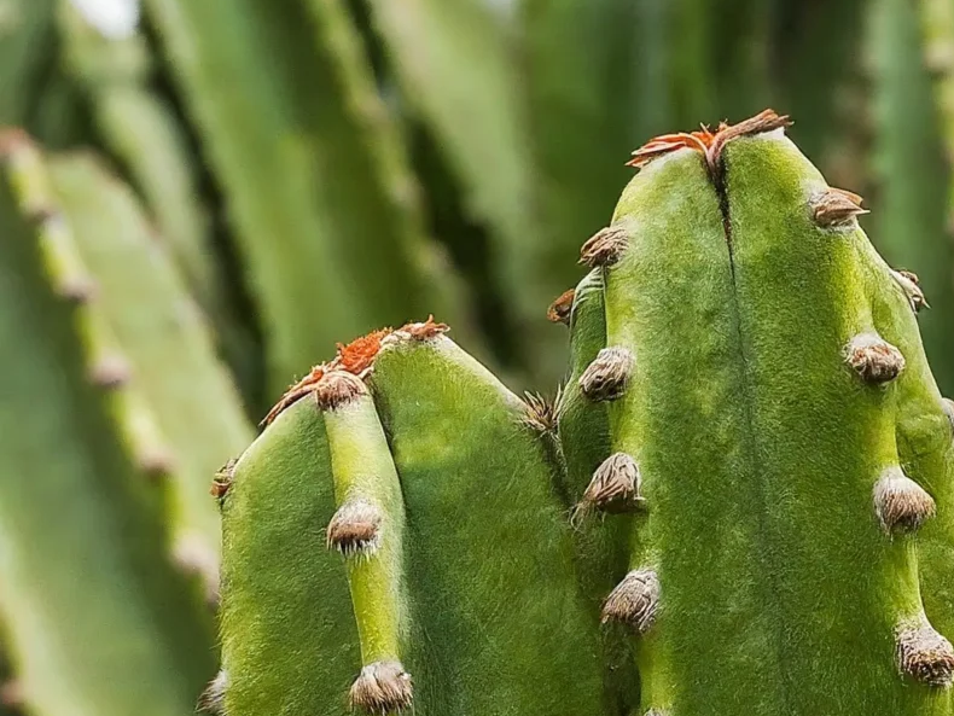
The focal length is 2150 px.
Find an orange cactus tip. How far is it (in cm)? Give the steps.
Position in the image: (708, 139)
Edges: (627, 162), (790, 118)
Size in pixels = √((790 - 627)² + (162 - 118)²) = 169 px
True size ≈ 3.0 cm
Depth = focal length × true size / size in pixels = 2150 × 3.0 / 169 = 38.2 cm
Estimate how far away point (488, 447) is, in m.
0.384
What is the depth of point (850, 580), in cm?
36.6
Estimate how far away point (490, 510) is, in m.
0.384
